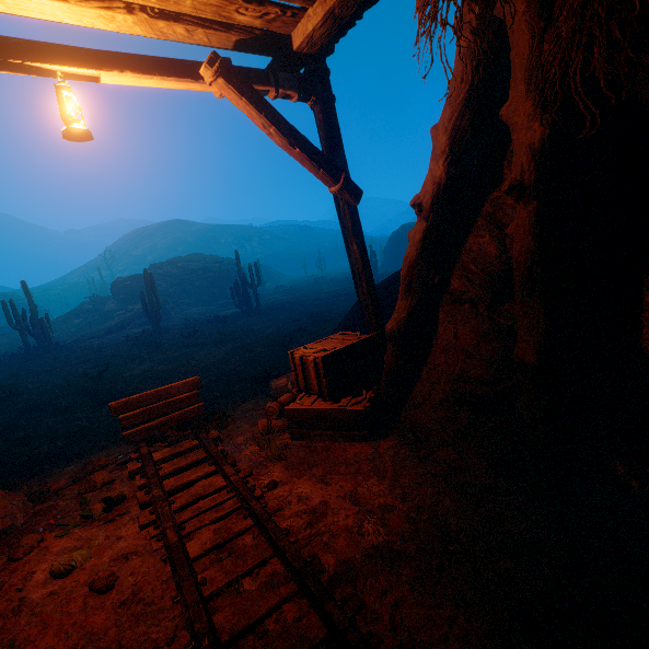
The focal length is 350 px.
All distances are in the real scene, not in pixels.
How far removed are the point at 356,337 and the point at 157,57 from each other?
12.0ft

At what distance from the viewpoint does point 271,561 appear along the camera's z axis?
8.95ft

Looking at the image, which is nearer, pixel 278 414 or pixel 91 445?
pixel 278 414

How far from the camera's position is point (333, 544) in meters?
2.81

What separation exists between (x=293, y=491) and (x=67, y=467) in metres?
4.48

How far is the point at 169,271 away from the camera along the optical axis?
107ft

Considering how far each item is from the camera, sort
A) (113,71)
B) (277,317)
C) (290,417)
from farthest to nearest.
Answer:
1. (277,317)
2. (290,417)
3. (113,71)

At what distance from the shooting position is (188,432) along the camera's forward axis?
5.11 metres

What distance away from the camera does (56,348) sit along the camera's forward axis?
18904mm

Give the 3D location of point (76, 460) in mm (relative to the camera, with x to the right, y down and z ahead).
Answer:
(-4242, 2332, 5909)

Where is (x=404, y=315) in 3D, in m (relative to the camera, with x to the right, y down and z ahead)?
(0.90, -0.09, 3.96)

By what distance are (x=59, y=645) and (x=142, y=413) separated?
9.02 feet

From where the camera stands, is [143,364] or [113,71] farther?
[143,364]

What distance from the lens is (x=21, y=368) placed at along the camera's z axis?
596 inches

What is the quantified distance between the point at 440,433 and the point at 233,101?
4157mm

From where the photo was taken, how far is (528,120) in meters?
2.39

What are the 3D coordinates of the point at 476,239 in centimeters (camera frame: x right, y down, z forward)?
(143, -79, 333)

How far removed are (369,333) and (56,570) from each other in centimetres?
412

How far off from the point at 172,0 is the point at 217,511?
14.8ft

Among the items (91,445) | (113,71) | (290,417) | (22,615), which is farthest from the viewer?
(91,445)

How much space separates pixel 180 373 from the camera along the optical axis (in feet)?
34.7

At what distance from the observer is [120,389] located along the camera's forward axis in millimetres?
9935

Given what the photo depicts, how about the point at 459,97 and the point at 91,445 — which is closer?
the point at 459,97
